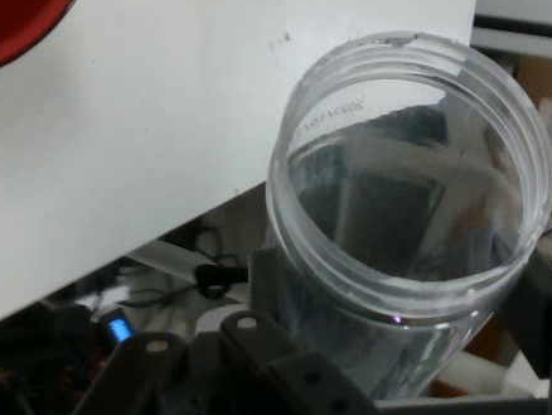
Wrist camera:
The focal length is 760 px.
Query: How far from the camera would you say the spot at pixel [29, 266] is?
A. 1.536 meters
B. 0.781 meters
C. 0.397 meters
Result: C.
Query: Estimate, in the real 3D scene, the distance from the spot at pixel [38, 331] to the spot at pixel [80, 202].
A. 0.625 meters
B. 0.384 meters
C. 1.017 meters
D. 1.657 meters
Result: B.
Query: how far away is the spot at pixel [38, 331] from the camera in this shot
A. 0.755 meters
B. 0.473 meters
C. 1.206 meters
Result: A.
